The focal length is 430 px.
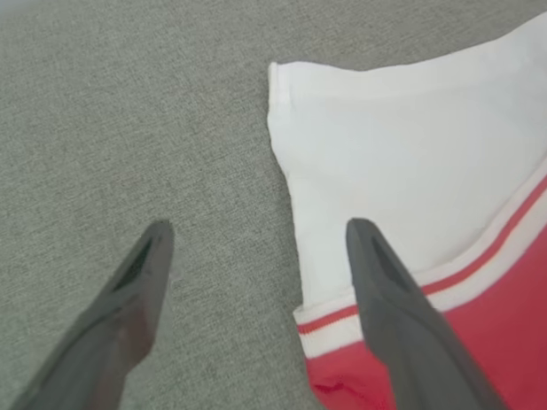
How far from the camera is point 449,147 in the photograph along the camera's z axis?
0.632ft

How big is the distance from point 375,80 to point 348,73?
1.3 centimetres

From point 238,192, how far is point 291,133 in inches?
1.47

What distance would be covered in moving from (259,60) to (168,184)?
82 millimetres

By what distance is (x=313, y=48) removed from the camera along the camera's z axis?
22.5cm

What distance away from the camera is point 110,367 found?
0.07m

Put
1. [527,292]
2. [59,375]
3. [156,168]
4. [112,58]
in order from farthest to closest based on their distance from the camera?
[112,58] → [156,168] → [527,292] → [59,375]

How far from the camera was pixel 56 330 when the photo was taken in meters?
0.16

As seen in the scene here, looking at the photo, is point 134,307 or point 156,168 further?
point 156,168

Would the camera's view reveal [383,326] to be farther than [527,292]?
No

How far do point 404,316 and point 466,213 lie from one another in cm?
11.8

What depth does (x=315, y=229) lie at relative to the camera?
17.6 centimetres

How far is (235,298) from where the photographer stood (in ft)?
0.55

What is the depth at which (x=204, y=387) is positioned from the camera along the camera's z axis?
15.4cm

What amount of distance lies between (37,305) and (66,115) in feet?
0.31

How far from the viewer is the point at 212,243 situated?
177 mm

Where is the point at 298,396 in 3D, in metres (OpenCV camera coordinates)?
(0.009, 0.070, 0.154)

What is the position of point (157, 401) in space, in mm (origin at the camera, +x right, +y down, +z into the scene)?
(-43, 73, 152)

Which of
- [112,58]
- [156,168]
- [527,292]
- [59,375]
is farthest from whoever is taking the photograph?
[112,58]

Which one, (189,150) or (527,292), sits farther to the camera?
(189,150)

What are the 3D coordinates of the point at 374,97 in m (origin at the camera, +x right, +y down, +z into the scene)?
(0.048, -0.050, 0.205)

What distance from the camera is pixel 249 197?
0.609 ft

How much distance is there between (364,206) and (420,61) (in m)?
0.09
